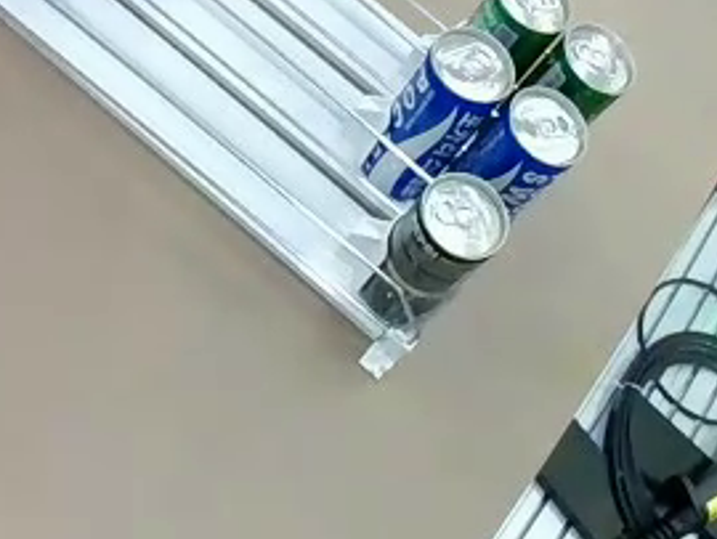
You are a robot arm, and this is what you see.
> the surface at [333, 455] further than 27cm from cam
yes
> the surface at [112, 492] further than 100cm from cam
no
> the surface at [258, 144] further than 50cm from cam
yes
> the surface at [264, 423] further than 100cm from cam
no
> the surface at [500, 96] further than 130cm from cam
no
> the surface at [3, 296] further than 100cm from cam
no
